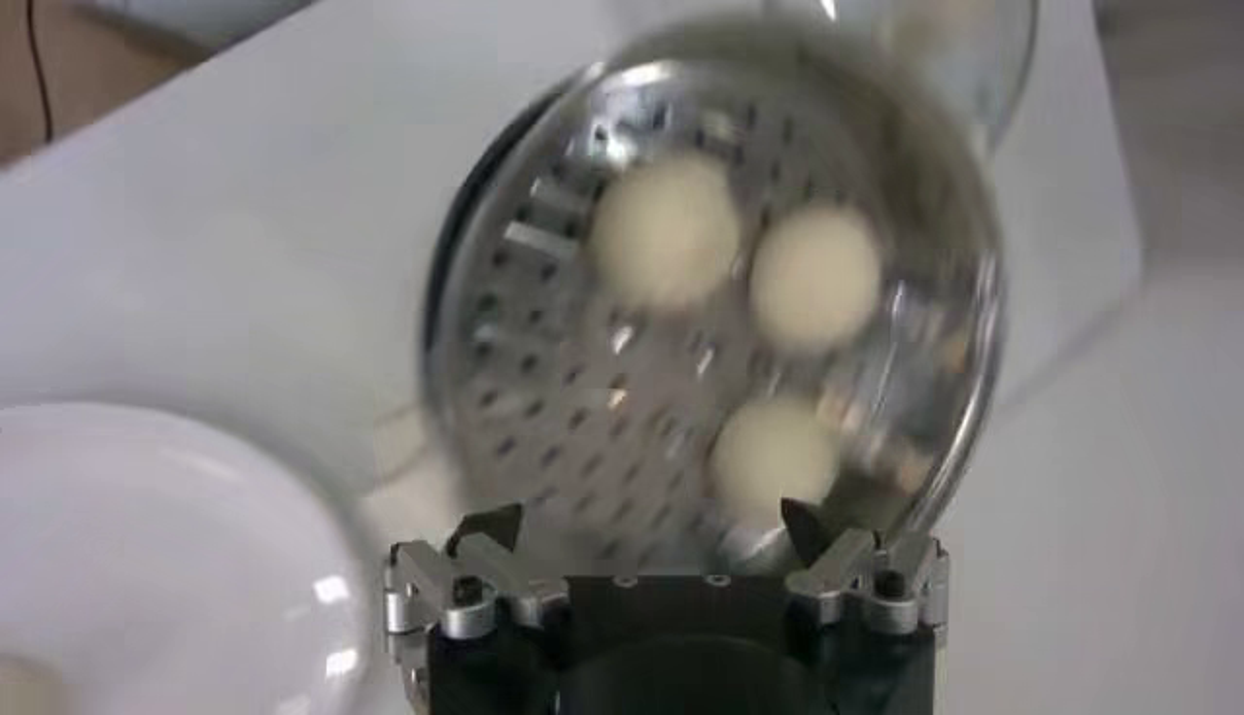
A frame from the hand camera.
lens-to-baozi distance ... 30.1 cm
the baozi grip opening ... 7.3 cm
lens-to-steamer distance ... 30.9 cm
